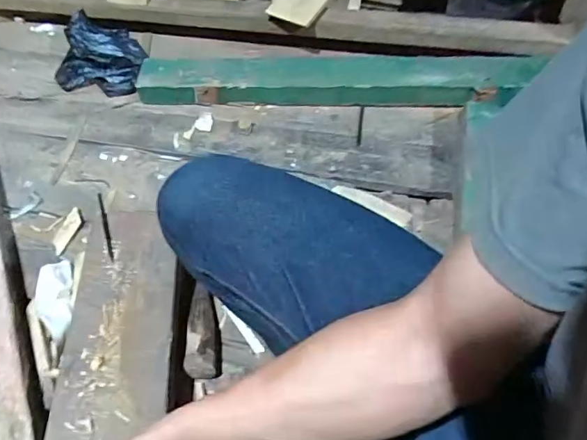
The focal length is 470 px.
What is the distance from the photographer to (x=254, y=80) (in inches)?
38.73

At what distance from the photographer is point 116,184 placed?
0.85m

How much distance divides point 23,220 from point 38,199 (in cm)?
4.9

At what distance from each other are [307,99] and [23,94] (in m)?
0.67

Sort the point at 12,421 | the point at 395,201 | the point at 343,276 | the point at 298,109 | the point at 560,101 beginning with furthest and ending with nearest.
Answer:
the point at 298,109
the point at 395,201
the point at 12,421
the point at 343,276
the point at 560,101

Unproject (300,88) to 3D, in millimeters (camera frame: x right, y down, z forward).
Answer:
(11, -289, 1010)

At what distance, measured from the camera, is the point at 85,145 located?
2.962 ft

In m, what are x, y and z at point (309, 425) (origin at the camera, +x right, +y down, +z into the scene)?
(0.008, 0.151, 0.373)

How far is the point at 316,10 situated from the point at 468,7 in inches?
14.34

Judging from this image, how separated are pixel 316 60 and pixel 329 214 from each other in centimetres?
71.5

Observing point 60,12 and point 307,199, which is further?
point 60,12

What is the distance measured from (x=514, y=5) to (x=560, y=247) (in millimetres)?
1043

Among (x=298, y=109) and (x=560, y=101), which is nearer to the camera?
(x=560, y=101)

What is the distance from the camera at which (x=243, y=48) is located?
114.6 centimetres

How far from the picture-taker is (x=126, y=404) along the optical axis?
0.57 m

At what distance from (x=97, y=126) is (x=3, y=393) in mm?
568

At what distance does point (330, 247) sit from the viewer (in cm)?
42.4

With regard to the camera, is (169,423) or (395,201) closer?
(169,423)

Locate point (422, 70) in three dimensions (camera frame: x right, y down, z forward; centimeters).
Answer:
(27.7, -33.4, 106.5)

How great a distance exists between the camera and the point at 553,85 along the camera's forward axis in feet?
0.96

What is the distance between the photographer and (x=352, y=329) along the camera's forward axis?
38.6 cm

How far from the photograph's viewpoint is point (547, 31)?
44.26 inches

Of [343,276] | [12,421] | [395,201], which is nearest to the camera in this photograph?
[343,276]
